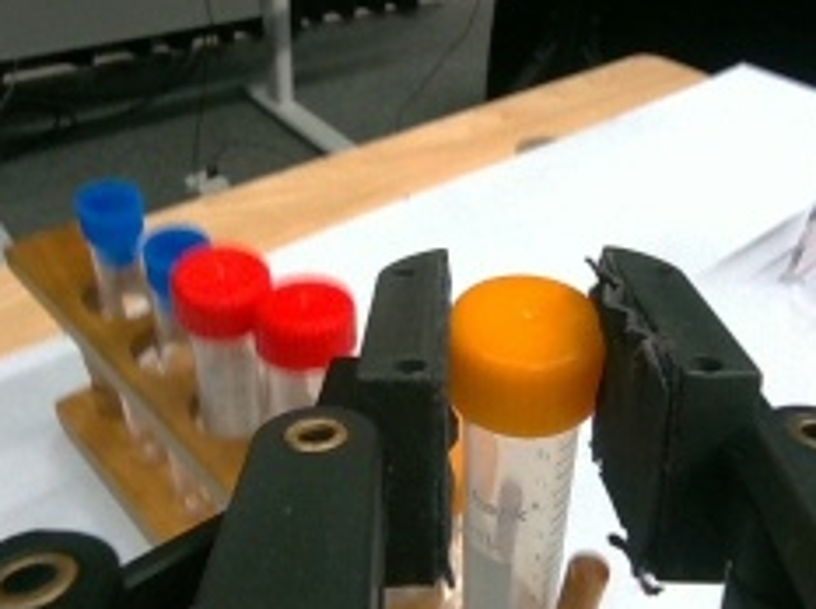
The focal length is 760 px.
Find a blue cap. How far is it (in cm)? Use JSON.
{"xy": [110, 197], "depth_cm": 20.2}
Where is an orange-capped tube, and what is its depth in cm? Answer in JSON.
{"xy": [527, 330], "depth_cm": 9.1}
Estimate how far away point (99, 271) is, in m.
0.209
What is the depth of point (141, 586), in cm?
6.3
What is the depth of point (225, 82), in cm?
204.8
